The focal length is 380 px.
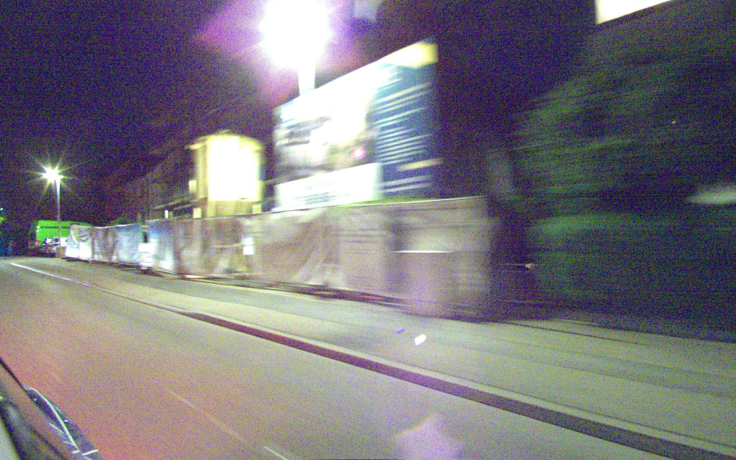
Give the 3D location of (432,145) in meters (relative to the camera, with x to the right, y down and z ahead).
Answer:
(1.36, -1.55, 7.38)

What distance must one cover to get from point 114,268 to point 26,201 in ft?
89.7

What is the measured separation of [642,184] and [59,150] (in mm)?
54618

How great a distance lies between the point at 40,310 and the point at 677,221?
11.3 metres

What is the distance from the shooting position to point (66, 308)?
8.20m

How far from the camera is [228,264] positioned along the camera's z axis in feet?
35.3

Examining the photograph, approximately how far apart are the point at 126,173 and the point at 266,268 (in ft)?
169

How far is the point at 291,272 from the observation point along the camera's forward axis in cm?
920

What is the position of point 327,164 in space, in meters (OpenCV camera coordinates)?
(-0.84, -1.51, 9.28)

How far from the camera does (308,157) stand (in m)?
9.75

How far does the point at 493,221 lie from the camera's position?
6.86 m

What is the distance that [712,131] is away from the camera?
4619mm

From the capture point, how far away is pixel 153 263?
14.8 meters

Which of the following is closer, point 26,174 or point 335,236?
point 335,236

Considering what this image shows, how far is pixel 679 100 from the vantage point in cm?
485

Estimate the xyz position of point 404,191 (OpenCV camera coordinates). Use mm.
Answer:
(859, -735, 7798)

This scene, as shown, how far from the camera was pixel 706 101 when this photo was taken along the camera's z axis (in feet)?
14.9

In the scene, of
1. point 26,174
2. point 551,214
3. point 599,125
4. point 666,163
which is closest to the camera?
point 666,163

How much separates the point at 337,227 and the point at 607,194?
4.95m

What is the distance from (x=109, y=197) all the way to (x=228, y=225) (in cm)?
4890

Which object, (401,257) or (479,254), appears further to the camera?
(401,257)

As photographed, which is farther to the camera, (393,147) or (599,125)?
(393,147)

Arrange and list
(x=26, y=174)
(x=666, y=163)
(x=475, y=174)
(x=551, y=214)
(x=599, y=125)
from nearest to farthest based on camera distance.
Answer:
(x=666, y=163) → (x=599, y=125) → (x=551, y=214) → (x=475, y=174) → (x=26, y=174)
